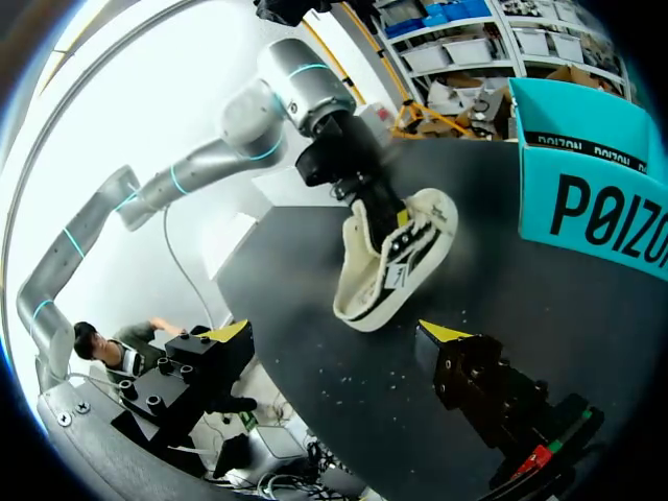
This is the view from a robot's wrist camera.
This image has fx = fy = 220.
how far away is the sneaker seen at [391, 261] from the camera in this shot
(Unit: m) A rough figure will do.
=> 0.27
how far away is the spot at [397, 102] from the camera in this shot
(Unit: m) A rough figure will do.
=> 1.90
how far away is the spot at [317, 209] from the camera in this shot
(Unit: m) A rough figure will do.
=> 0.60
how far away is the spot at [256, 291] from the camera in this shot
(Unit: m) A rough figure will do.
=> 0.54
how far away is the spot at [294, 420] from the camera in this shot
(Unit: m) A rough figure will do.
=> 0.86
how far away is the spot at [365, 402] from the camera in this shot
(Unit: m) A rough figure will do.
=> 0.24
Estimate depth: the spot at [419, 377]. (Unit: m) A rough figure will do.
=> 0.23
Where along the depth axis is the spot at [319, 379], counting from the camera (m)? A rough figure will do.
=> 0.30
